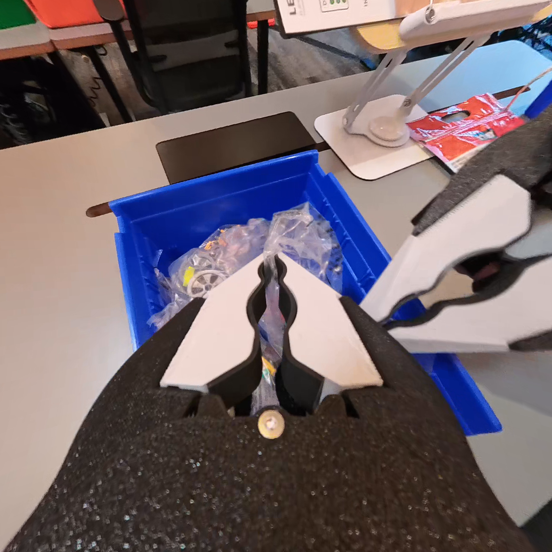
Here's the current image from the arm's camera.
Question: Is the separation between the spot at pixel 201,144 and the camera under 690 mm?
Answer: Yes.

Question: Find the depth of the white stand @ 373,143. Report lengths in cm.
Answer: 40.7 cm.

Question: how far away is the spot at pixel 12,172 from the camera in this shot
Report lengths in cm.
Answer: 34.1 cm.

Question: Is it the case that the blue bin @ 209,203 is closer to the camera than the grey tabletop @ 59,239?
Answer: Yes.

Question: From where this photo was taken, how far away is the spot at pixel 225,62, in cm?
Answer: 108.3 cm.

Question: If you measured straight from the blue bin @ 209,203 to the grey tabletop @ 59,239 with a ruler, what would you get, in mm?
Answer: 220 mm.

